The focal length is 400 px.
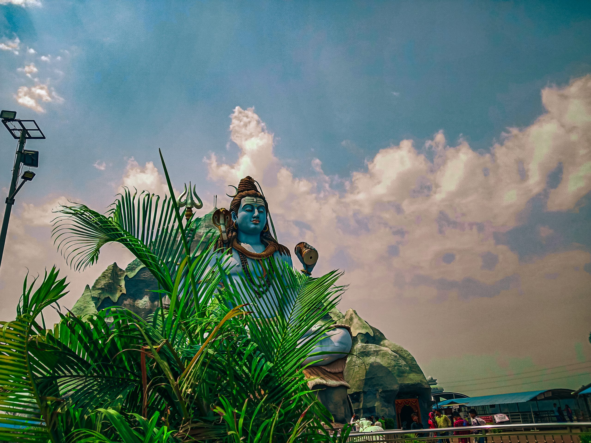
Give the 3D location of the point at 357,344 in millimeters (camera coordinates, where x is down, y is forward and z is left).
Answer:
(6038, 19438, -3056)

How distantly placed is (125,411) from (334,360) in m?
4.69

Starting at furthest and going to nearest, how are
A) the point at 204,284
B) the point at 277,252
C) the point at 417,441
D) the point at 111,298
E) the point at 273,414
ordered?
1. the point at 111,298
2. the point at 277,252
3. the point at 417,441
4. the point at 204,284
5. the point at 273,414

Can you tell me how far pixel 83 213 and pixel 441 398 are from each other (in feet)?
118

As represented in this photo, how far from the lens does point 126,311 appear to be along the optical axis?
1507 millimetres

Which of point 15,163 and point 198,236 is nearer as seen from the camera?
point 15,163

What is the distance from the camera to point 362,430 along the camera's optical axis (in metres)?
6.74

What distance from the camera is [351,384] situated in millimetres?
16375

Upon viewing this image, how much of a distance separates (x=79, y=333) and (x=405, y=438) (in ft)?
17.8

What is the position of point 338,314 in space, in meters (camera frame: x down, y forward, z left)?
(4.76, 20.31, -2.20)

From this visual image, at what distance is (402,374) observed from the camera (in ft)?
58.2

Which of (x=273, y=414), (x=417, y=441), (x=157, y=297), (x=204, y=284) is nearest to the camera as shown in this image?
(x=273, y=414)

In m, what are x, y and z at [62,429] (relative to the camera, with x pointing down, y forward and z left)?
(0.71, 1.35, 0.80)

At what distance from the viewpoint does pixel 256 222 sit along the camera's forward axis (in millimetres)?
6586

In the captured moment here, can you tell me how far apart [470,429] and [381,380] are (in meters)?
13.9

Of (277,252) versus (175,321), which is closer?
(175,321)

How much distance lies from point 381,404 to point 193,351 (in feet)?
59.0

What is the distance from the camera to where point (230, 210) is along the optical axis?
268 inches

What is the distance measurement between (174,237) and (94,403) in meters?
0.78

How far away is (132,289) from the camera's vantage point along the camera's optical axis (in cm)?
2423

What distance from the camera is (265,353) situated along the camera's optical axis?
1.59 m

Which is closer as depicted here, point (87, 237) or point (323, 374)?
point (87, 237)

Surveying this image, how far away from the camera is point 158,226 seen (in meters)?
1.92
